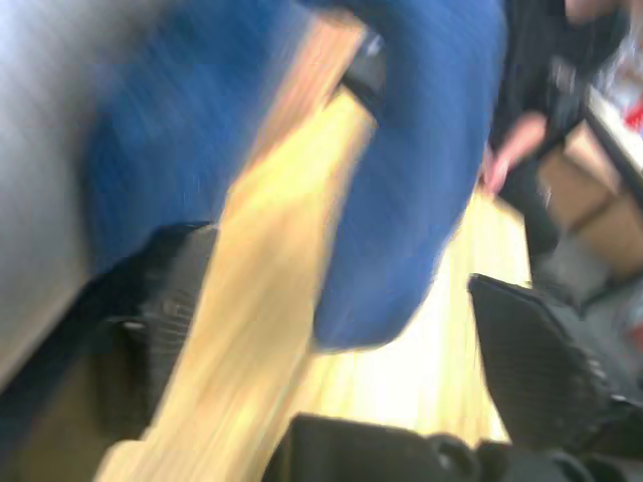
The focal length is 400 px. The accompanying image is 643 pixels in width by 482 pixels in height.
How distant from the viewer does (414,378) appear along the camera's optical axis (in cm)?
28.4

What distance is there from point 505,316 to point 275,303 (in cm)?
20.8

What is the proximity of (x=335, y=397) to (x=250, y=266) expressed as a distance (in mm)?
110

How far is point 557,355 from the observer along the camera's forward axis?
0.075m

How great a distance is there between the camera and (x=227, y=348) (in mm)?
252

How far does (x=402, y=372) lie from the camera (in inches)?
11.16

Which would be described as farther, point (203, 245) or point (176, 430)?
point (176, 430)

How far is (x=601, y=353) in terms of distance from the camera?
7.1cm

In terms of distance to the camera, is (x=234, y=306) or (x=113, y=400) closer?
(x=113, y=400)

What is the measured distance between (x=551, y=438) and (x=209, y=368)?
0.204 meters

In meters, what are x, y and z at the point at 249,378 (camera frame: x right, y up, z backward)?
(-0.044, -0.084, -0.246)

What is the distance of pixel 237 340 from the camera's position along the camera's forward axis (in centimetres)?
25.8

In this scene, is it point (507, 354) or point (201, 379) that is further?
point (201, 379)

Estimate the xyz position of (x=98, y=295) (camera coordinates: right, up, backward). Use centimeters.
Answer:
(-3.6, -0.9, -6.4)

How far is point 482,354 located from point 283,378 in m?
0.173

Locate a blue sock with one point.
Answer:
(422, 181)

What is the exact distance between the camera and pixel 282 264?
1.005 feet

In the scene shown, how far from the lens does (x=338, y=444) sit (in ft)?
0.159
